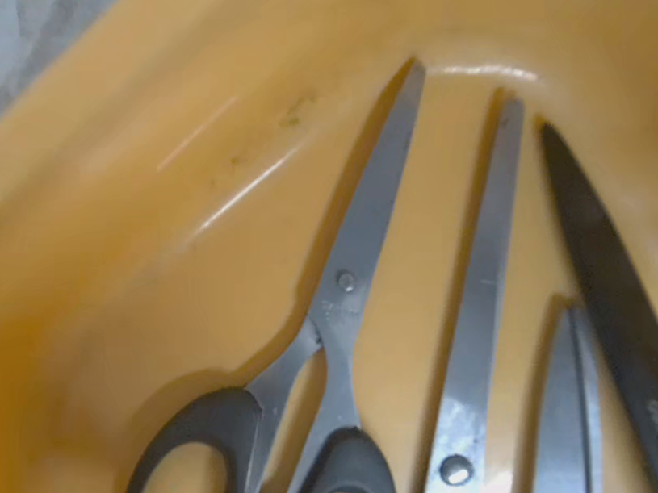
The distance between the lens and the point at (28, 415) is 9.7cm.
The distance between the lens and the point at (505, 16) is 10.9cm.
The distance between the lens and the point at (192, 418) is 10.5cm.
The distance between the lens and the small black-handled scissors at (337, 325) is 11.0cm.
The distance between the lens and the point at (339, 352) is 11.0cm.
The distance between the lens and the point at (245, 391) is 10.7cm.
